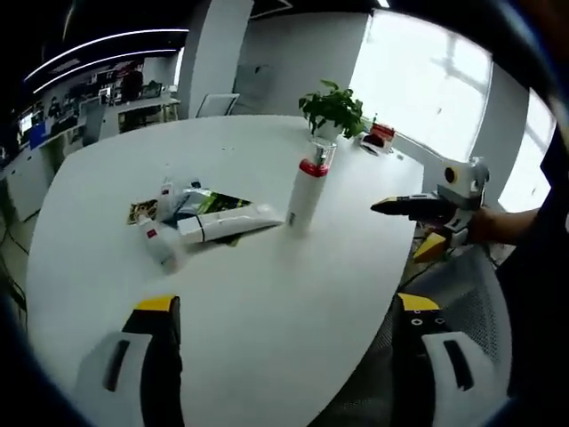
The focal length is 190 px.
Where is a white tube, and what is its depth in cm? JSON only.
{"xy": [206, 227], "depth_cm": 26.5}
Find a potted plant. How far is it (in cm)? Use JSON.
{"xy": [332, 113], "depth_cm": 84.7}
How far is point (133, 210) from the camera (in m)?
0.28
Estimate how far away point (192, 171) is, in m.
0.44
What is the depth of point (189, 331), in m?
0.17
